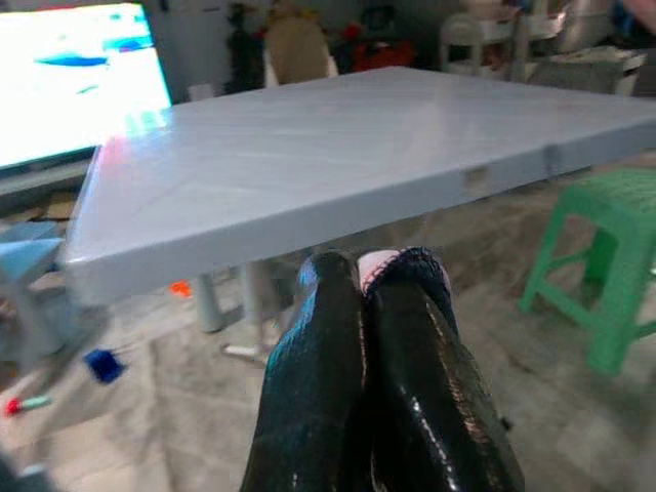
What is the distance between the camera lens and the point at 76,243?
1.166 feet

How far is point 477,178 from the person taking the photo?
18.25 inches

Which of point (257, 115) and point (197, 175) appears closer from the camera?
point (197, 175)

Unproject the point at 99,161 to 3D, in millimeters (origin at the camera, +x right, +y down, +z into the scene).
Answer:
(-345, -126, 615)

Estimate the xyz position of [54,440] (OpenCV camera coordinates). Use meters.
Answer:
(-0.661, 0.461, 0.988)

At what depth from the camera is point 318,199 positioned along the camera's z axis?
40.6 centimetres

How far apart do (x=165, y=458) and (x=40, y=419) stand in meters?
0.38

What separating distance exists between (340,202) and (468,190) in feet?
0.50

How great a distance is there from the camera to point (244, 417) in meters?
1.01

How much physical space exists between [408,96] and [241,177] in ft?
1.54

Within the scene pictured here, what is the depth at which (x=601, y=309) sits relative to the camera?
3.362ft

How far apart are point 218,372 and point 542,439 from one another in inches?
31.57

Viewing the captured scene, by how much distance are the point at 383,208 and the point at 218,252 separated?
17.2 cm

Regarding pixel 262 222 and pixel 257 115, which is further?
pixel 257 115

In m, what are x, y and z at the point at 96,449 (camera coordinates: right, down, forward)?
(-0.545, 0.469, 0.960)

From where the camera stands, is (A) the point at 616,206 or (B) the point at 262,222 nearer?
(B) the point at 262,222

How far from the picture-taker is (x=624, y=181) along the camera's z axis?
1058mm

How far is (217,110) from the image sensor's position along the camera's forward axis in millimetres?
850

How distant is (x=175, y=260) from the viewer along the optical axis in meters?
0.37

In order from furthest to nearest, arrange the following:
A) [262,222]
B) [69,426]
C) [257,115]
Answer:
1. [69,426]
2. [257,115]
3. [262,222]

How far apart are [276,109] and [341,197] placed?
0.47 m

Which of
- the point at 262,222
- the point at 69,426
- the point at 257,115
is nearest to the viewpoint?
the point at 262,222

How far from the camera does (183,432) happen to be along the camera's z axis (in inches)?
38.77
